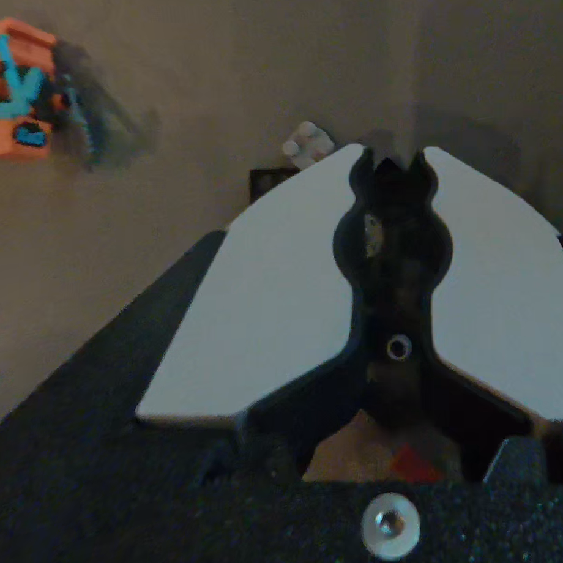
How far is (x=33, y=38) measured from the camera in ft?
0.574

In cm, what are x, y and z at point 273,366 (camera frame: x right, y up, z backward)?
(0.0, -1.1, -7.5)

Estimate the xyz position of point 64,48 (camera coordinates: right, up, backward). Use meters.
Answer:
(-0.073, 0.083, -0.183)

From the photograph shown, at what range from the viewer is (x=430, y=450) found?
0.517 ft

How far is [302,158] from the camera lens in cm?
15.4

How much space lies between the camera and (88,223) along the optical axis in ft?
0.623

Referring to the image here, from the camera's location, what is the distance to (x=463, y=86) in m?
0.135

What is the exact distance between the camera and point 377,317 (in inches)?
6.10

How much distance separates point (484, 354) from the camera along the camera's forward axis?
7.0 cm

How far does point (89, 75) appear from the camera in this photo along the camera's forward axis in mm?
181

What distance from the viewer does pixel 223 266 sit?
9.2cm
